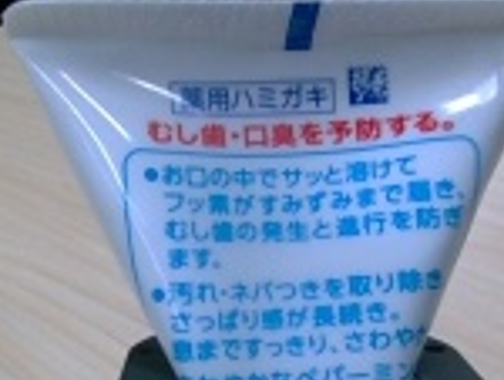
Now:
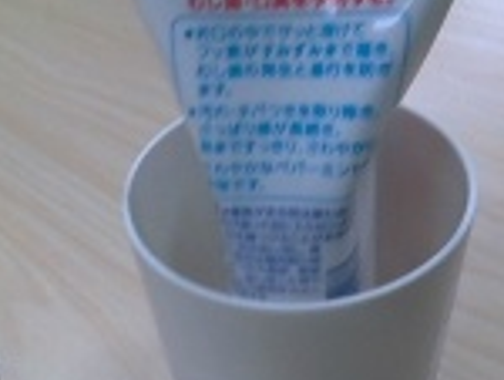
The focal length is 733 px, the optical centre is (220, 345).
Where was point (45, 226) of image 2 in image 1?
out of view
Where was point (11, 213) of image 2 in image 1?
out of view
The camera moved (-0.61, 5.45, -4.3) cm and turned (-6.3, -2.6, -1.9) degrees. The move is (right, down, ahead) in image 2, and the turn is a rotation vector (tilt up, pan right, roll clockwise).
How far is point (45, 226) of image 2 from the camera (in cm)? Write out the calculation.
Match in image 1: out of view, so can't triangulate
Depth ≈ 31.6 cm
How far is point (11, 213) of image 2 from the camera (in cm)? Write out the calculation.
Match in image 1: out of view, so can't triangulate
Depth ≈ 32.4 cm
